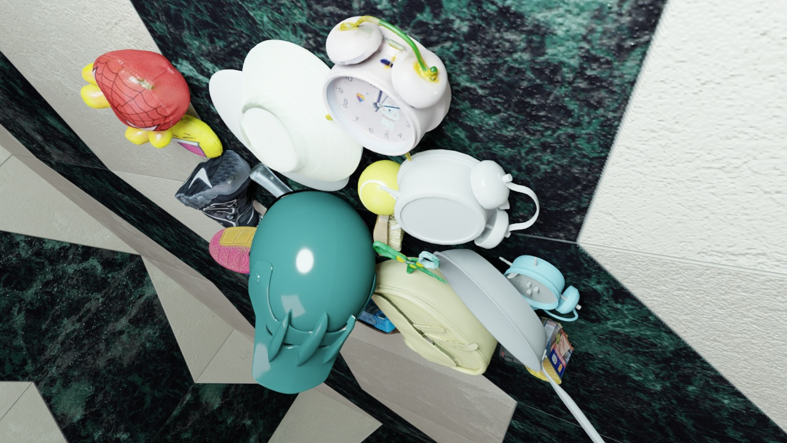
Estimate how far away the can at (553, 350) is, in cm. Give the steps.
Edge pixels: (558, 322), (542, 380)
Real size across the line of sight ~ 8.7 cm
Apparent size = sqrt((558 - 542)**2 + (380 - 322)**2) = 60 px
Focal length ~ 560 px
Distance = focal length * real size / apparent size = 560 * 8.7 / 60 = 81.2 cm
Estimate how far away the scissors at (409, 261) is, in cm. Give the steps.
Edge pixels: (373, 249), (444, 280)
Real size across the line of sight ~ 10.6 cm
Apparent size = sqrt((444 - 373)**2 + (280 - 249)**2) = 77 px
Distance = focal length * real size / apparent size = 560 * 10.6 / 77 = 77.1 cm
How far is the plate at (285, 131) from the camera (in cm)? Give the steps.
Edge pixels: (211, 76), (345, 185)
Real size across the line of sight ~ 23.7 cm
Apparent size = sqrt((345 - 211)**2 + (185 - 76)**2) = 173 px
Distance = focal length * real size / apparent size = 560 * 23.7 / 173 = 76.7 cm
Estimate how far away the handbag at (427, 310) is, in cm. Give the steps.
Edge pixels: (382, 262), (478, 374)
Real size across the line of sight ~ 23.6 cm
Apparent size = sqrt((478 - 382)**2 + (374 - 262)**2) = 148 px
Distance = focal length * real size / apparent size = 560 * 23.6 / 148 = 89.3 cm
